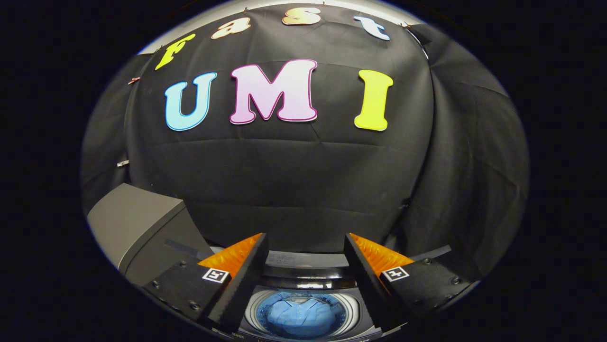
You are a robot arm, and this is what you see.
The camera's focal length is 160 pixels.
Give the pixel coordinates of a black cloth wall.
[294, 180]
